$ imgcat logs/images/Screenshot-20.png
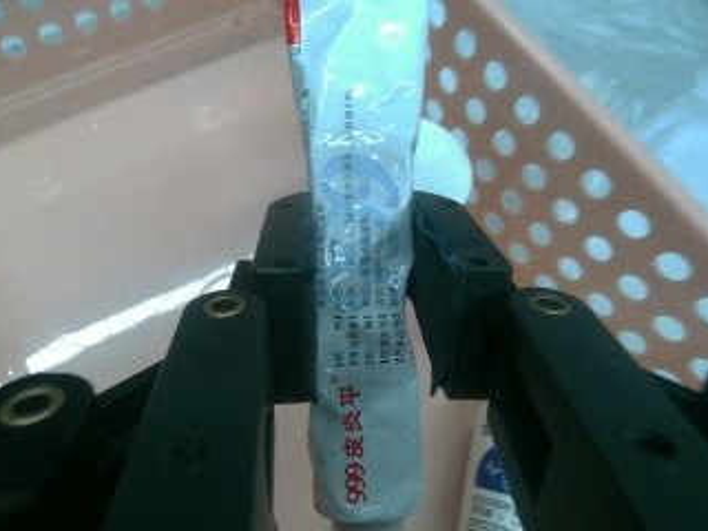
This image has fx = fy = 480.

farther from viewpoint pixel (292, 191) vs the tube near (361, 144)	Pixel (292, 191)
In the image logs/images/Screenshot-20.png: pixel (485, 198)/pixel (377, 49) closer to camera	Pixel (377, 49)
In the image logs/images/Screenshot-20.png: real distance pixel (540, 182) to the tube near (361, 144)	85 mm
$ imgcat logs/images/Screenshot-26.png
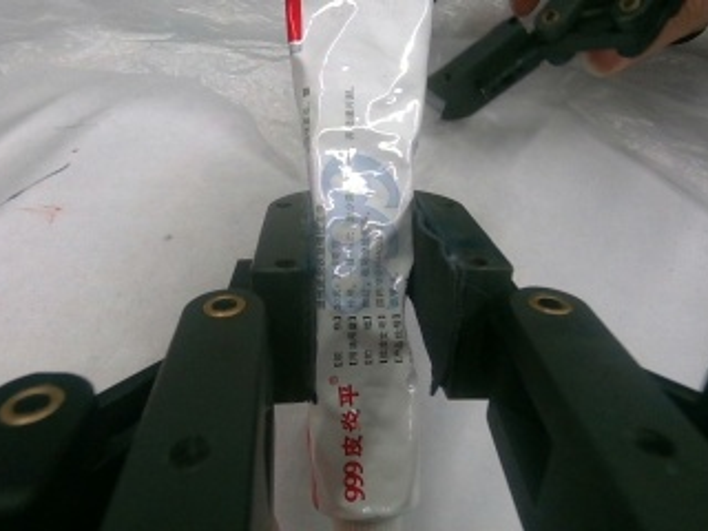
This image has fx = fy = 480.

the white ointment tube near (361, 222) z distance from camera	92 mm
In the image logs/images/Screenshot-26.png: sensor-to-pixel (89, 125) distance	162 mm
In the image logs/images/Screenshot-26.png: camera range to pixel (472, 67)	171 mm
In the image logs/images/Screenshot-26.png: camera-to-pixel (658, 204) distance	187 mm
